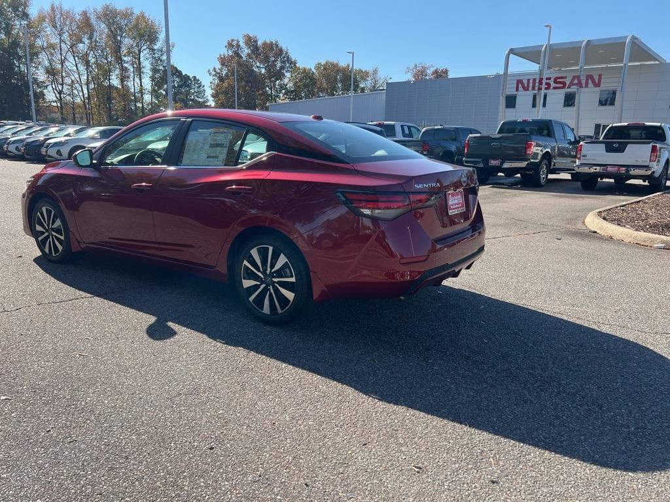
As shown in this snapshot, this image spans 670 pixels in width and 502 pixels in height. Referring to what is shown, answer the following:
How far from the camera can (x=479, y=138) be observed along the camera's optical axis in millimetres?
15180

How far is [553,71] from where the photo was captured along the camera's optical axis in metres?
33.7

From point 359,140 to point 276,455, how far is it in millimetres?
2795

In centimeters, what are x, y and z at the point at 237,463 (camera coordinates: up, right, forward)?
(-102, -46, 253)

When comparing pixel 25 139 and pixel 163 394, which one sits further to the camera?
pixel 25 139

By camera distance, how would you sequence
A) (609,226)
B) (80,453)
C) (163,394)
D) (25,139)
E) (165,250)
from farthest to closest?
(25,139) > (609,226) > (165,250) > (163,394) > (80,453)

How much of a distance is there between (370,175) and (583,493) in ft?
7.44

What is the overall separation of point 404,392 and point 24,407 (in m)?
2.19

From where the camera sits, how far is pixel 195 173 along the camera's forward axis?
175 inches

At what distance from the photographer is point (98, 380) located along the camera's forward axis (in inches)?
130

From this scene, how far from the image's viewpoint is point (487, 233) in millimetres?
8109

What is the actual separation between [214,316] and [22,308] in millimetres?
1651

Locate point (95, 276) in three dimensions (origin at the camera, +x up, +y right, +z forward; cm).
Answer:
(-27, -246, 545)

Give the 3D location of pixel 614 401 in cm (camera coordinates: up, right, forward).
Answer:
(-90, 167, 318)

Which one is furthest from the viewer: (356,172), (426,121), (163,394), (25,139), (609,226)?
(426,121)

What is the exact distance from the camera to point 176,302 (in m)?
4.74

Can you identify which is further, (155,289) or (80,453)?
(155,289)

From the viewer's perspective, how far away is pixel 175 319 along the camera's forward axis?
4.32m

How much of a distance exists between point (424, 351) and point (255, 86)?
7588 centimetres

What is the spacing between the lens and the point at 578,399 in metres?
3.20

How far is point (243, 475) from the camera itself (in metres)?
2.45

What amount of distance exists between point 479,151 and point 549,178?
491 cm
